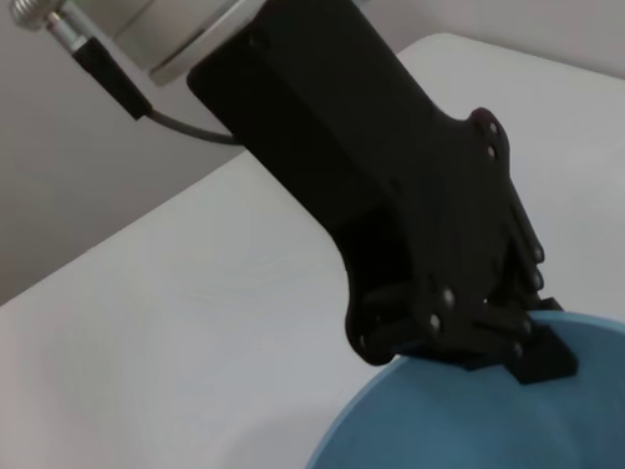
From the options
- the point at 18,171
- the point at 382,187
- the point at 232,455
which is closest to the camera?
the point at 382,187

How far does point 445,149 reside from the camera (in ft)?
0.796

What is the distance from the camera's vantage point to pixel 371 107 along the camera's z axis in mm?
225

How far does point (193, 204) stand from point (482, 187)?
53.6 centimetres

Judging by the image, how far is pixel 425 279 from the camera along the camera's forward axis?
0.757ft

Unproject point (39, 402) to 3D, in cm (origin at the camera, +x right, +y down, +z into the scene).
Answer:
(-21.3, 13.1, 60.3)

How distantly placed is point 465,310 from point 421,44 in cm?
64.7

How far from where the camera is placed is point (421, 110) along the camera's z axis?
23.7 cm

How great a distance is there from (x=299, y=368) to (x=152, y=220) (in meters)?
0.319

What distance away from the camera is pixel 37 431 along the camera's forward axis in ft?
1.889

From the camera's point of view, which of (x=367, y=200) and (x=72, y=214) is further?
(x=72, y=214)

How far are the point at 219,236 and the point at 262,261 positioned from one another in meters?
0.077

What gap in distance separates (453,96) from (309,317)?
11.40 inches

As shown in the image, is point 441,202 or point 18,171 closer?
point 441,202

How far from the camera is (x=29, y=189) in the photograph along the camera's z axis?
1.221 metres

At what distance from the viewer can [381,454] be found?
0.319 metres

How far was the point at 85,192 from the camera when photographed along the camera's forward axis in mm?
1217

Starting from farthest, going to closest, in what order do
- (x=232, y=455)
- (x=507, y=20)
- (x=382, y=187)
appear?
1. (x=507, y=20)
2. (x=232, y=455)
3. (x=382, y=187)

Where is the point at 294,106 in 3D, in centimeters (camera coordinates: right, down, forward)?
(-0.5, -3.6, 21.3)

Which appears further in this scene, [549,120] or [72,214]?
[72,214]

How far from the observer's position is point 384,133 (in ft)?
0.745

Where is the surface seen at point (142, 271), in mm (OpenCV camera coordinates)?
(-155, 34, 697)

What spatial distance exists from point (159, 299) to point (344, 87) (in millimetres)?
462
